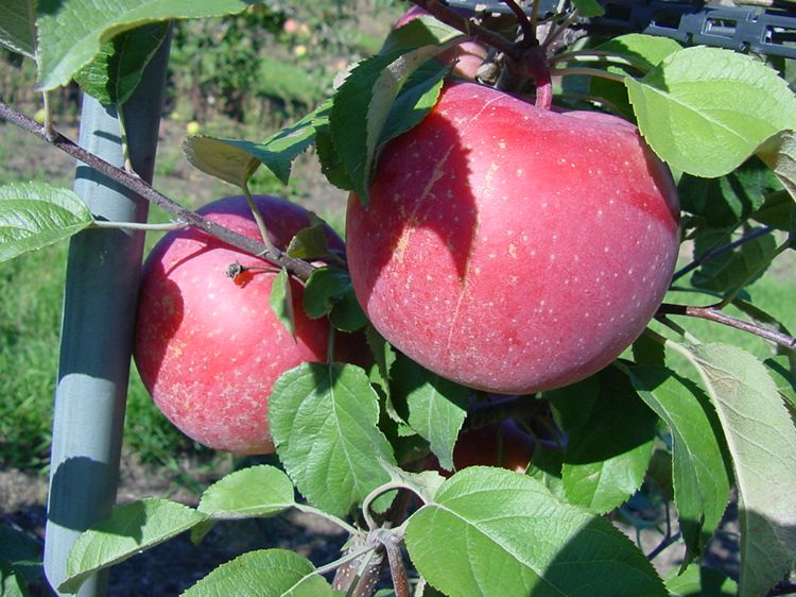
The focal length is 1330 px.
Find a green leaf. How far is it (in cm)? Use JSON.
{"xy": [520, 543], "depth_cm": 33.3}
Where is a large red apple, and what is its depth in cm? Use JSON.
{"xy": [513, 242], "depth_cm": 32.2}
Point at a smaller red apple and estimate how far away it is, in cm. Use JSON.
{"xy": [223, 327], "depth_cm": 39.5}
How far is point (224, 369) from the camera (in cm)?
39.6
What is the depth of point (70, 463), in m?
0.40
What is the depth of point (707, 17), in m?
0.38
